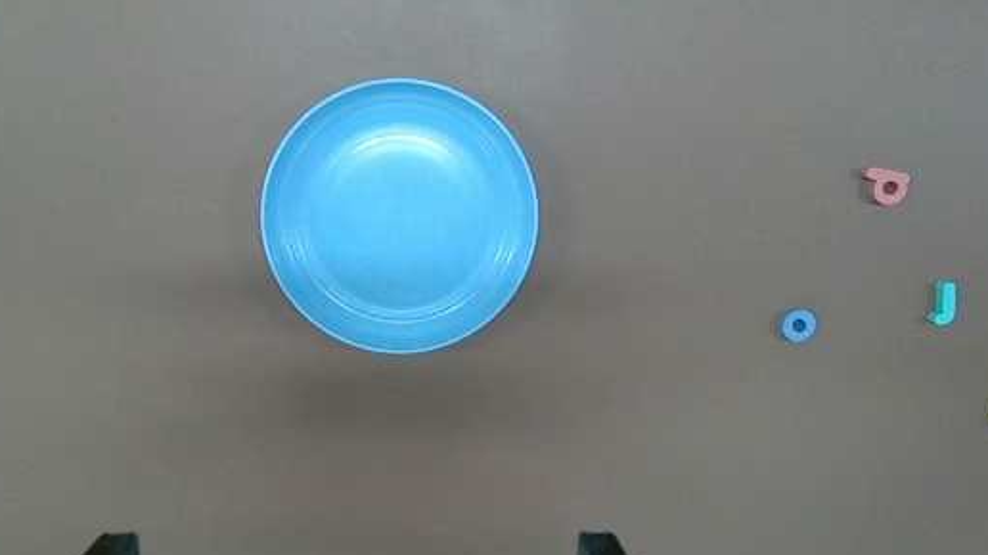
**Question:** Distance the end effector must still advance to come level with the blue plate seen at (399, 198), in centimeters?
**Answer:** 38.7

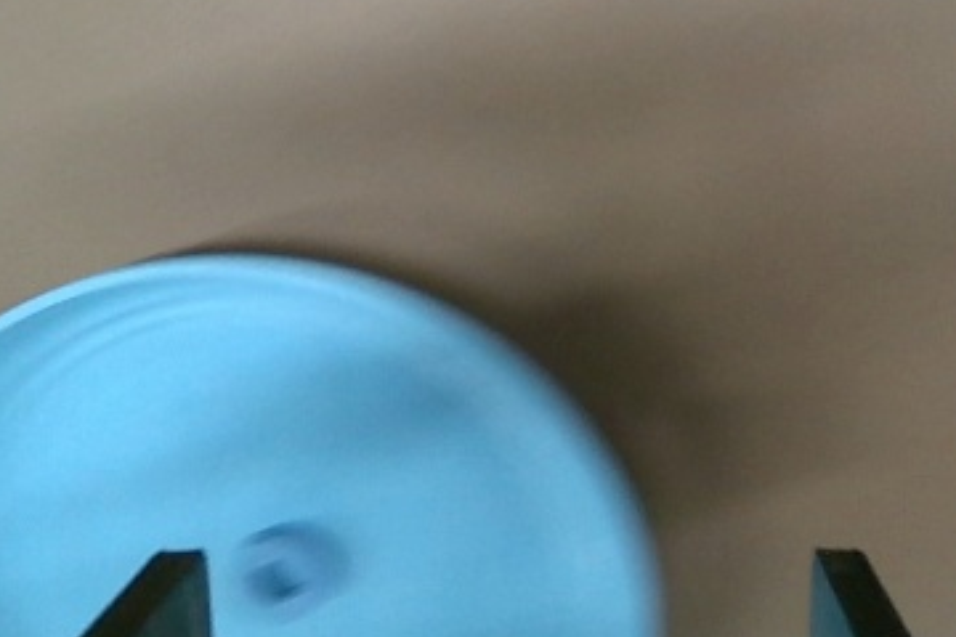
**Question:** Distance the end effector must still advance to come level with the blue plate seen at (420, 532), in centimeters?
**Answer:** 9.5

